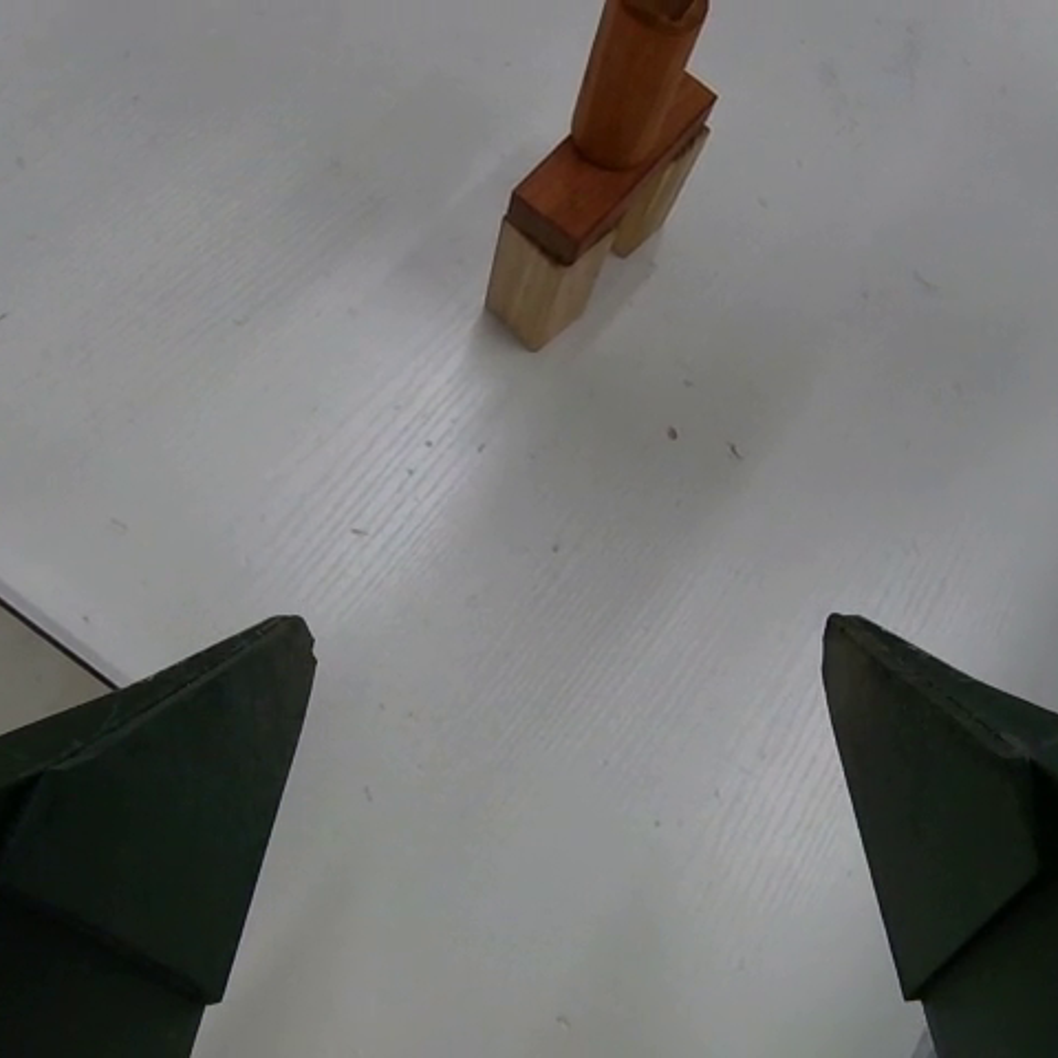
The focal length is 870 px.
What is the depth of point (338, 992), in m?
0.28
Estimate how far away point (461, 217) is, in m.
0.36
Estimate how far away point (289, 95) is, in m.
0.36
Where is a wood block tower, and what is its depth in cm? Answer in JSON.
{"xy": [605, 188], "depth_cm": 29.0}
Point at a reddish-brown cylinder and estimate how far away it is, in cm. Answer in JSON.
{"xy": [644, 42], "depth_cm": 24.4}
